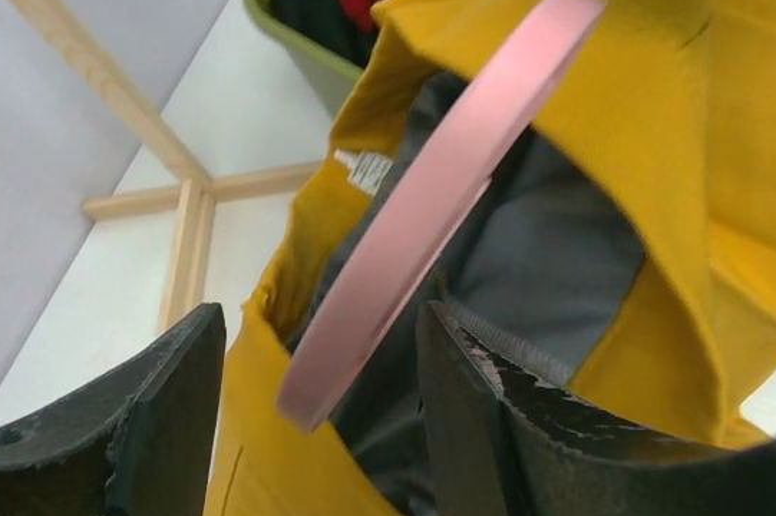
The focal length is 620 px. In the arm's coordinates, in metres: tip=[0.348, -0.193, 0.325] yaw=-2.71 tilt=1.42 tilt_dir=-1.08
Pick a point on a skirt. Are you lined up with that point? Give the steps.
Skirt: pixel (743, 106)
Where the gripper would land if lowered straight down: (393, 386)
Gap right in the picture ≈ 0.137 m
Gap up in the picture ≈ 0.103 m
Picture right, in the arm's axes = (cos(yaw), sin(yaw)) = (cos(-2.71), sin(-2.71)) = (-0.908, -0.418)
Picture up, in the arm's axes = (-sin(yaw), cos(yaw)) = (0.418, -0.908)
Move = gap right · picture right + gap up · picture up = 0.137 · (-0.908, -0.418) + 0.103 · (0.418, -0.908) = (-0.081, -0.151) m
Target = tip + move = (0.348, -0.193) + (-0.081, -0.151) = (0.267, -0.344) m
Length of the move = √((-0.081)² + (-0.151)²) = 0.171 m
Lined up (within 0.02 m)? 0.171 ≥ 0.02, so no
